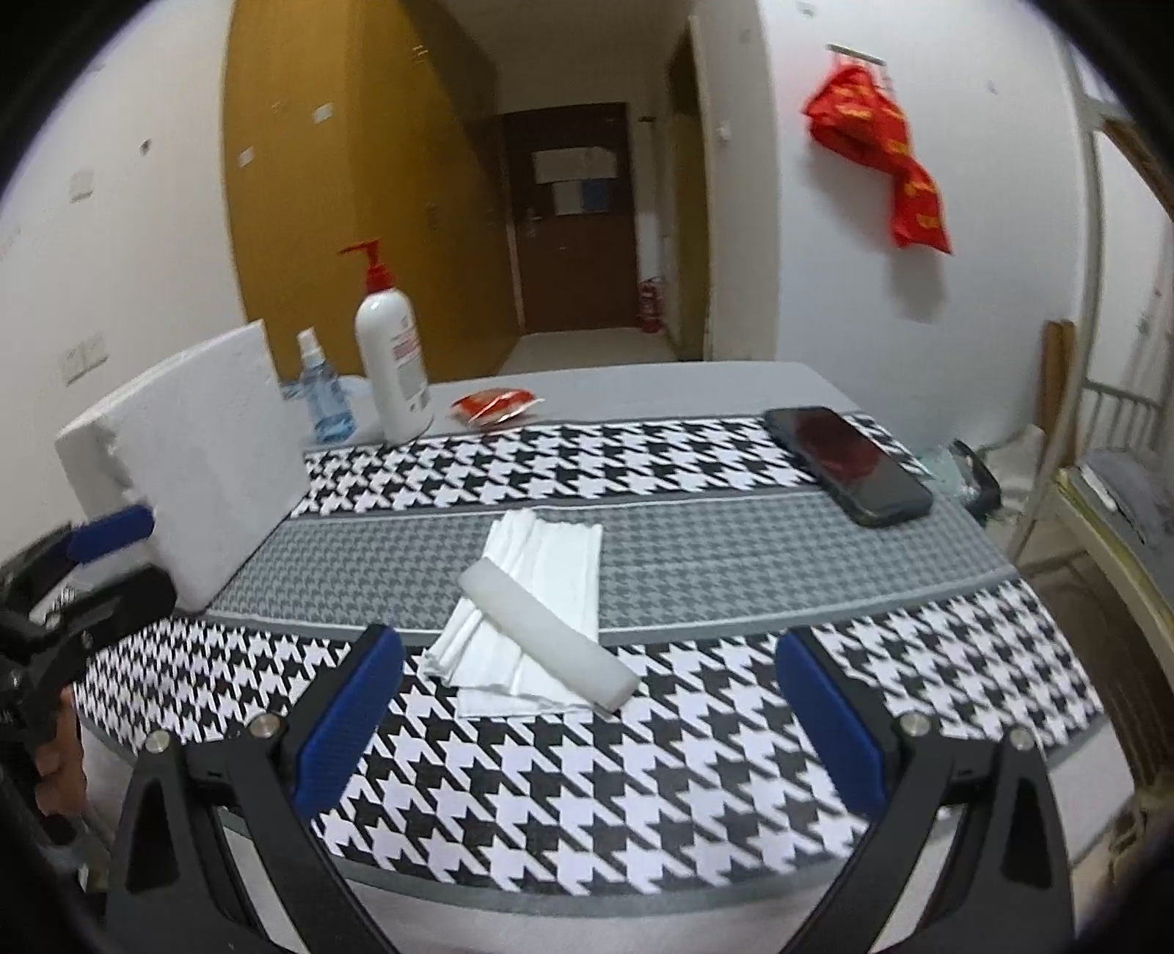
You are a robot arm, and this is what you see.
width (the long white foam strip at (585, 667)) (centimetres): 2
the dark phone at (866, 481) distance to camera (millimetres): 277
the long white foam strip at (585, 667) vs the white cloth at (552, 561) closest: long white foam strip
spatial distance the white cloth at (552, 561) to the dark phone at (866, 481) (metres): 0.22
